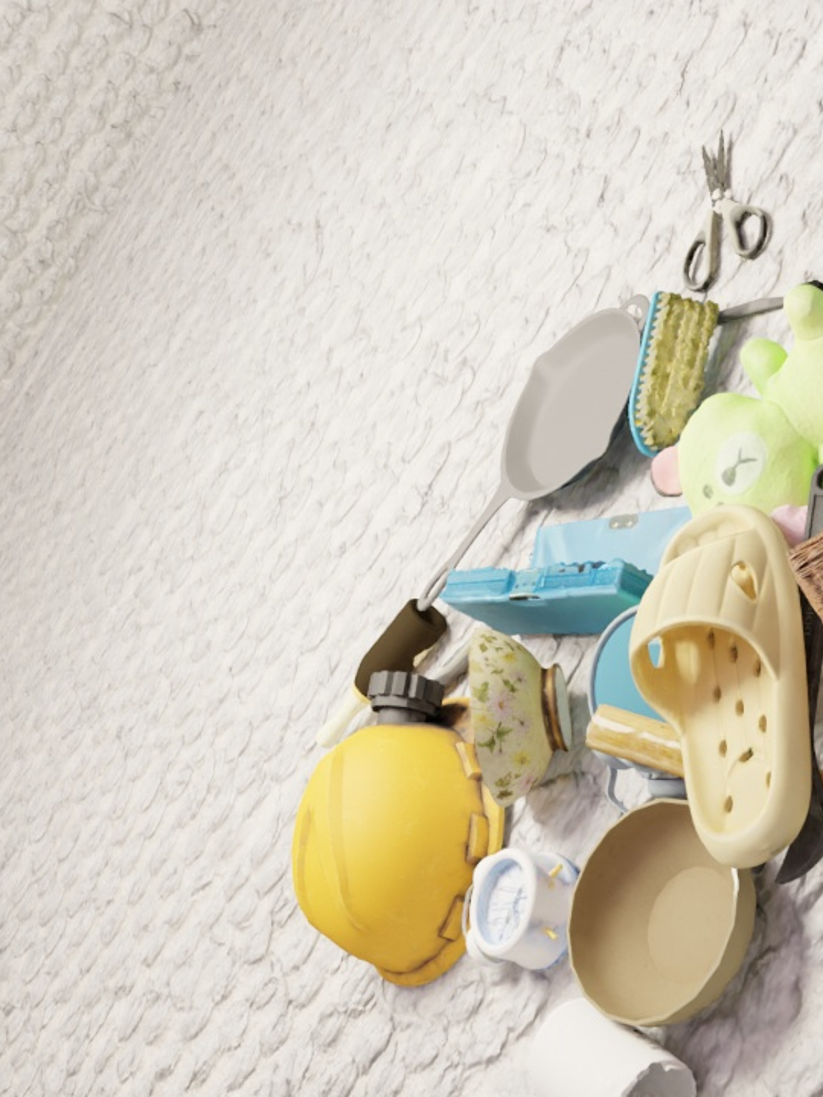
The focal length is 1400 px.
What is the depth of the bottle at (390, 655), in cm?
135.2
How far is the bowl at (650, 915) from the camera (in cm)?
95.0
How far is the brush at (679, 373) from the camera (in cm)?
116.1
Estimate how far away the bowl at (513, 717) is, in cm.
111.7
